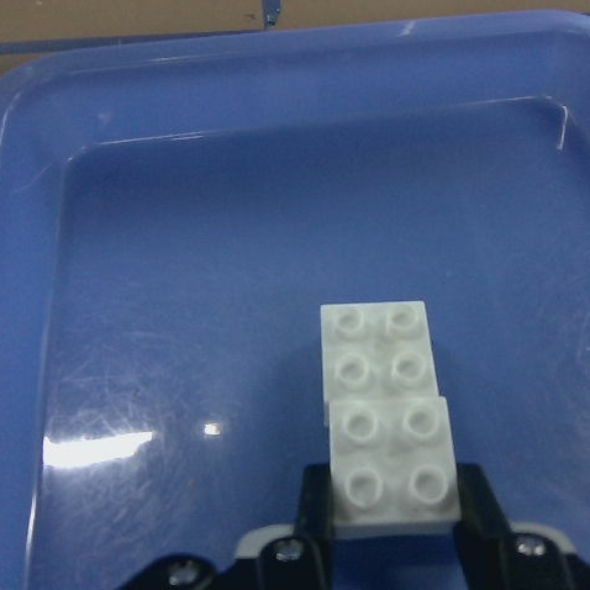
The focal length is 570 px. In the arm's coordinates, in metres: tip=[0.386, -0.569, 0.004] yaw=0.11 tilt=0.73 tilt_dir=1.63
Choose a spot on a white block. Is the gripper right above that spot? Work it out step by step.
White block: pixel (390, 447)
Where the gripper would land: (394, 504)
Error right in the image ~ -0.002 m
Error up in the image ~ 0.007 m
Image right, in the arm's axes = (cos(yaw), sin(yaw)) = (cos(0.11), sin(0.11)) = (0.994, 0.110)
Image up, in the arm's axes = (-sin(yaw), cos(yaw)) = (-0.110, 0.994)
Move = error right * image right + error up * image up = -0.002 * (0.994, 0.110) + 0.007 * (-0.110, 0.994) = (-0.003, 0.007) m
Goal = tip + move = (0.386, -0.569) + (-0.003, 0.007) = (0.383, -0.562) m
Length of the move = sqrt((-0.003)**2 + 0.007**2) = 0.008 m
Lined up (within 0.02 m)? 0.008 < 0.02, so yes
